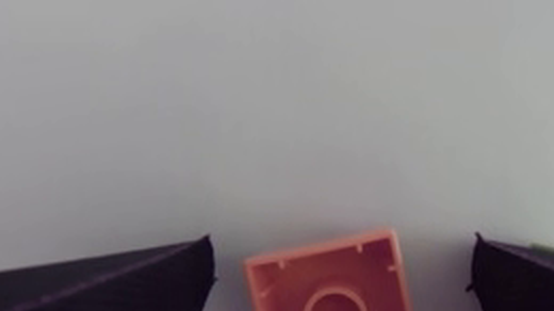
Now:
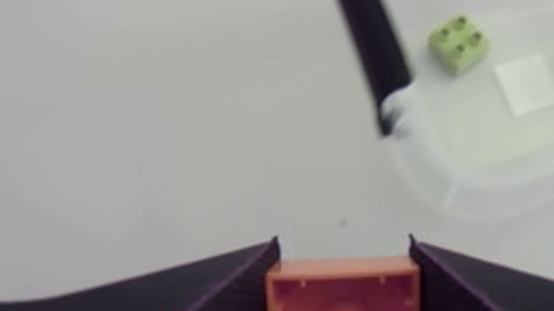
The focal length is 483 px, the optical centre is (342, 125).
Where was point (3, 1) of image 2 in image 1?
out of view
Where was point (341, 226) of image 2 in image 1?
out of view
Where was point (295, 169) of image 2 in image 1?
out of view
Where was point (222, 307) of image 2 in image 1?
on the gripper
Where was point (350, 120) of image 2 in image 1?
out of view
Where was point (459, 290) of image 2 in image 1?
on the gripper
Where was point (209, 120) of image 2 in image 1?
out of view
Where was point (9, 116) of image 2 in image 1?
out of view
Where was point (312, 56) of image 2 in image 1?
out of view
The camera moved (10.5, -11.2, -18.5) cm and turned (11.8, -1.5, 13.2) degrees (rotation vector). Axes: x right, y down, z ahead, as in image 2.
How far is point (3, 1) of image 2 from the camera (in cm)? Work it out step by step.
Same point in image 1: out of view, so can't triangulate
Depth ≈ 43.6 cm
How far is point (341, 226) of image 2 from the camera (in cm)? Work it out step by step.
Same point in image 1: out of view, so can't triangulate
Depth ≈ 31.3 cm
